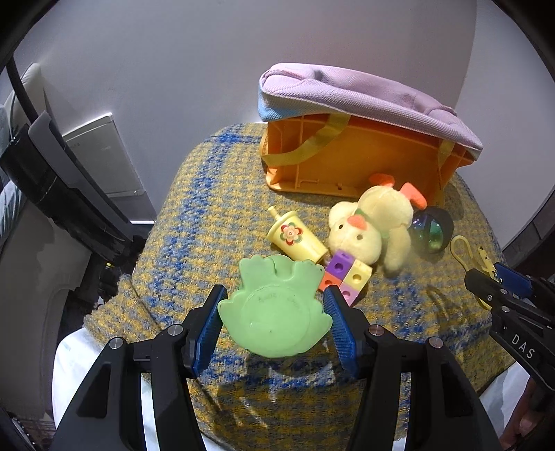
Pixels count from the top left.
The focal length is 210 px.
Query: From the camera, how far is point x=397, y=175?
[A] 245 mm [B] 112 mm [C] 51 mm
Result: A
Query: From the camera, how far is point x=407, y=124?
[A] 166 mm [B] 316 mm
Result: A
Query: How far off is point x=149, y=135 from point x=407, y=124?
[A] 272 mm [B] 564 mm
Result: B
